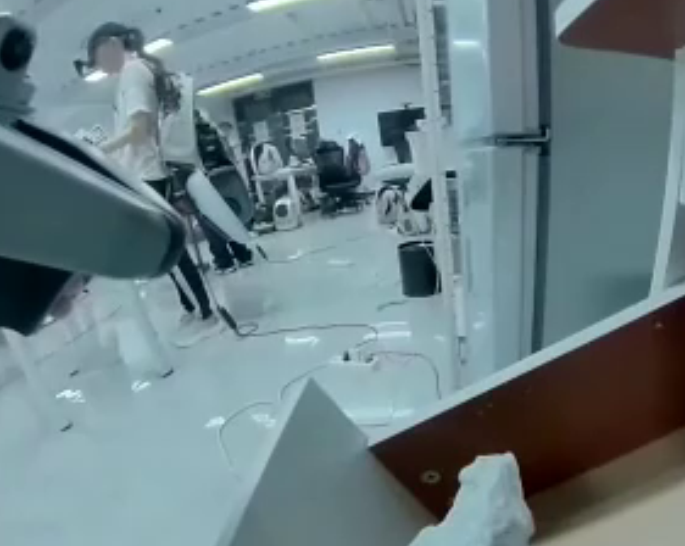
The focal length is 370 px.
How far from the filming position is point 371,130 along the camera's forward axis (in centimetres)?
434.7

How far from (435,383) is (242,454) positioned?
25.08 inches

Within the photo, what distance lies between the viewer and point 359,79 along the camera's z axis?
4.24 meters

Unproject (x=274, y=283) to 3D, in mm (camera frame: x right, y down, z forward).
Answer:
(-454, 66, 2573)

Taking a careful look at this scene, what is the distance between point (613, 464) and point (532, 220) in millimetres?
249

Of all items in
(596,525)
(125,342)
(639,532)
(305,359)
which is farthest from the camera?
(125,342)

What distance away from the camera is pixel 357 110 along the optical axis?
4326mm

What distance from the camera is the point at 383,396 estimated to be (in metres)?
1.12

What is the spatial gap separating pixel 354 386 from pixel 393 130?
345.3 centimetres

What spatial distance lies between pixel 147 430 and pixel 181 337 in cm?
72.0

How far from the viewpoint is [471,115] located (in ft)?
1.35

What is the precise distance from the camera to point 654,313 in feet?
0.47

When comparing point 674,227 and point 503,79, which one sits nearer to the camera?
point 674,227

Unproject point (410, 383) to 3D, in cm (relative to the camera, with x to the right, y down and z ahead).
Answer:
(21.4, 35.7, 115.4)

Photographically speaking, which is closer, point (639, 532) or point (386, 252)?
point (639, 532)

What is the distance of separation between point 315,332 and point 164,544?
1066 mm

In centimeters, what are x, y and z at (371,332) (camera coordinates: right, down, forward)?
(12.0, 25.1, 158.5)

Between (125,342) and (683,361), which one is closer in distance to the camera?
(683,361)

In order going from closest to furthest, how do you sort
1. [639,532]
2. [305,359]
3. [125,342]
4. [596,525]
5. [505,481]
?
[505,481] < [639,532] < [596,525] < [305,359] < [125,342]

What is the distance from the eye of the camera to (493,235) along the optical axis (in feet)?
1.15

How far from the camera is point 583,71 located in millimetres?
294

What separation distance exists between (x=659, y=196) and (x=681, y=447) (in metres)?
0.28

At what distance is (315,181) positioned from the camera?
4246 millimetres
